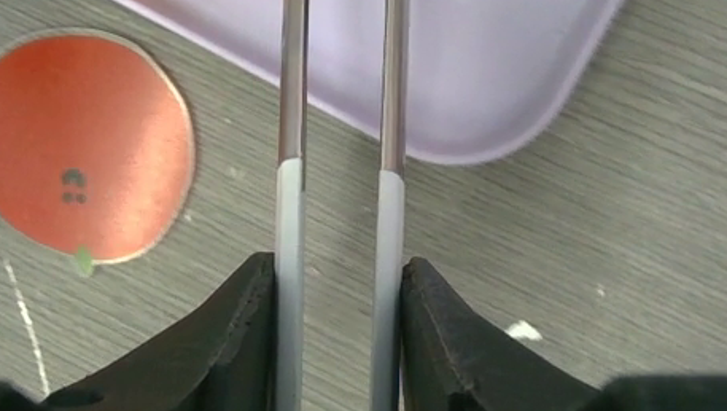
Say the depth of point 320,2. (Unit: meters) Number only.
0.213

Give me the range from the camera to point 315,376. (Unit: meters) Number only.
0.234

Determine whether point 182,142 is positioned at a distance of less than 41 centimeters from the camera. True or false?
True

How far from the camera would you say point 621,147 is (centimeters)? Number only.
20.8

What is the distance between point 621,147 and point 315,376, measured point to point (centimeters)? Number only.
12.3

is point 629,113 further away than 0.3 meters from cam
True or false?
False

